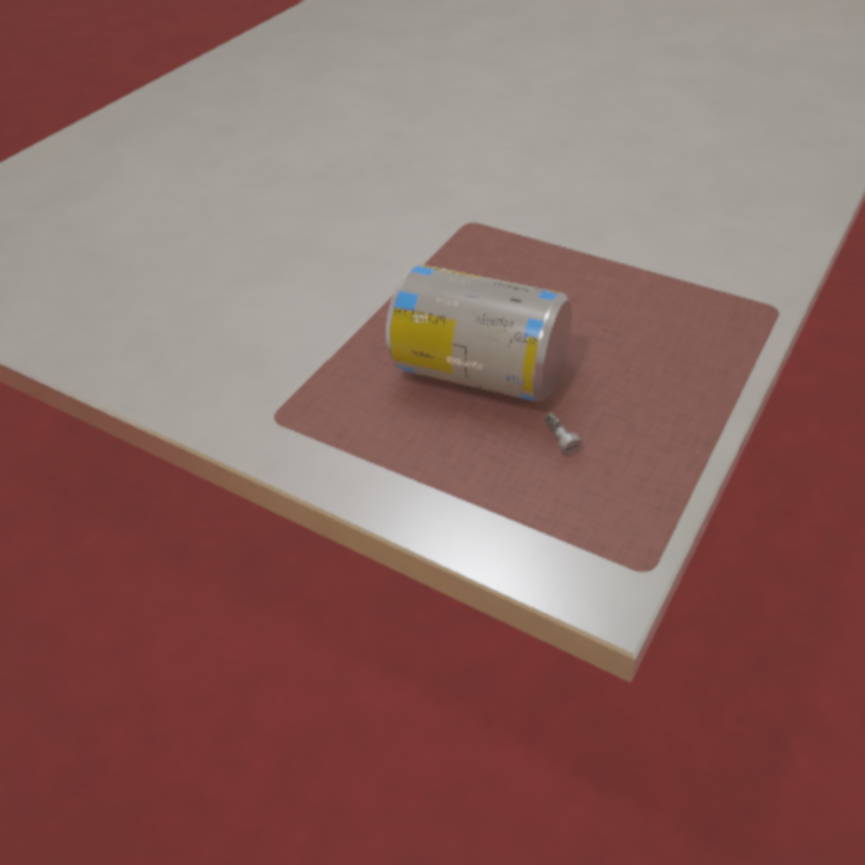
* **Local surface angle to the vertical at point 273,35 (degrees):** 90
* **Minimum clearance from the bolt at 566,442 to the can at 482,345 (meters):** 0.01
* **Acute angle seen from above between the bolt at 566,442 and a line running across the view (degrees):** 66
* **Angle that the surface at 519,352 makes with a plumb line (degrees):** 31
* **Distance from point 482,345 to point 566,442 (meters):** 0.08
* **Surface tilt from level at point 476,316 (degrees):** 33
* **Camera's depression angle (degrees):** 46
